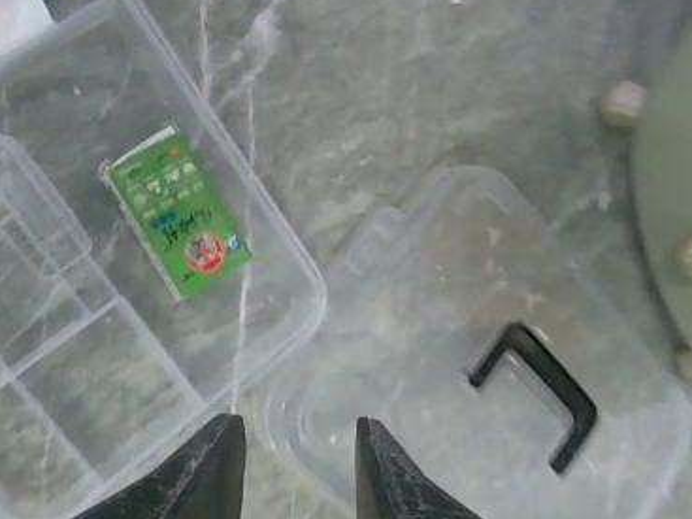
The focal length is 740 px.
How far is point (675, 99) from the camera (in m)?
0.336
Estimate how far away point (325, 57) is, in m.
0.329
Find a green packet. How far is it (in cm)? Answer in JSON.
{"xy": [176, 212], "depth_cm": 28.0}
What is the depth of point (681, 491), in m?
0.442
